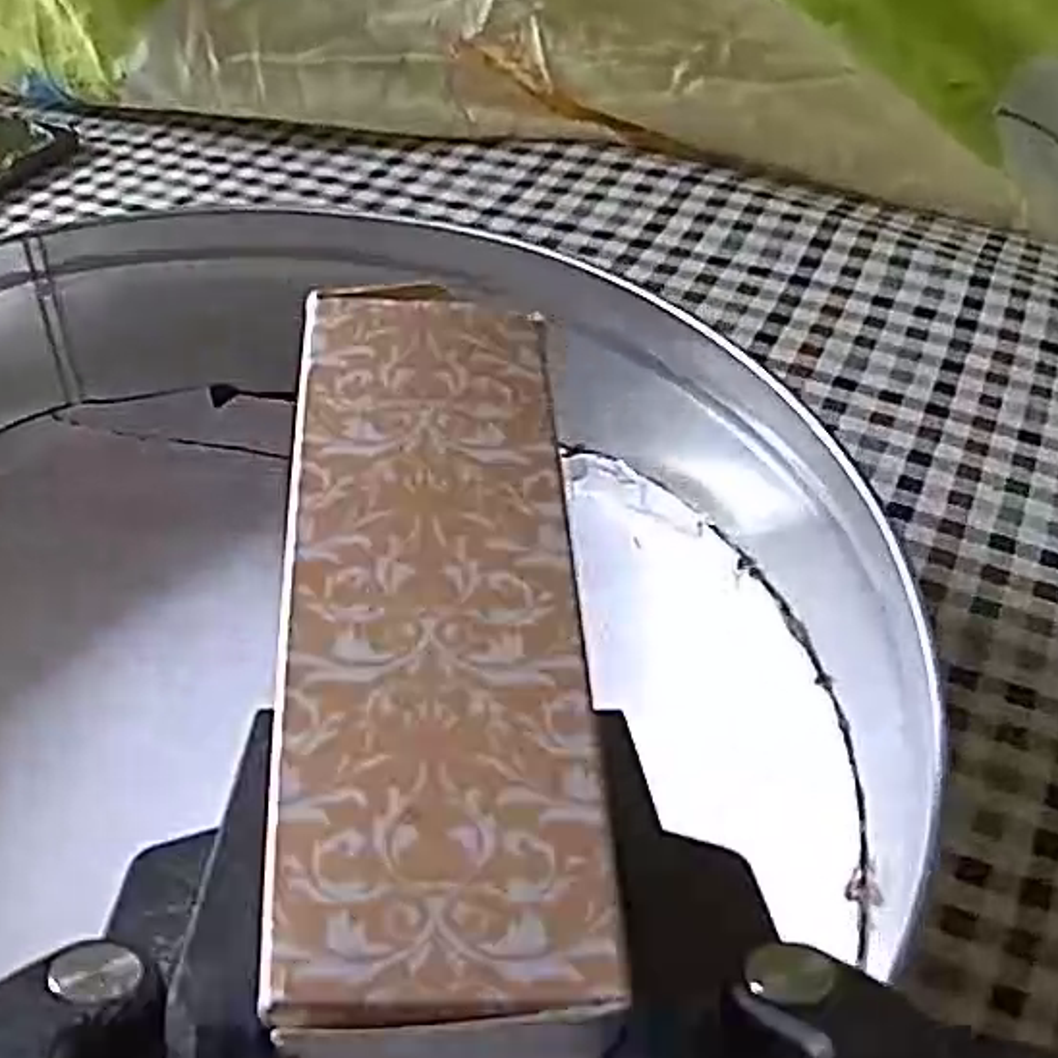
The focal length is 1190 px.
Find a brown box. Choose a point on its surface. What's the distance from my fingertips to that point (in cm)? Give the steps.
Where the fingertips would meet: pixel (438, 767), depth ≈ 12.9 cm
Brown box: pixel (441, 875), depth ≈ 7.8 cm
Forward = object depth − fingertip depth = 7.8 − 12.9 = -5.1 cm
Right of the fingertips ≈ 0.0 cm
Down from the fingertips ≈ -0.6 cm
Distance = √(forward² + right² + down²) = √((-5.1)² + 0.0² + (-0.6)²) = 5.1 cm
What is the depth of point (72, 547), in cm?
27.8
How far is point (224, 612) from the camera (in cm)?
26.0
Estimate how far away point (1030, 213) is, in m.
0.382
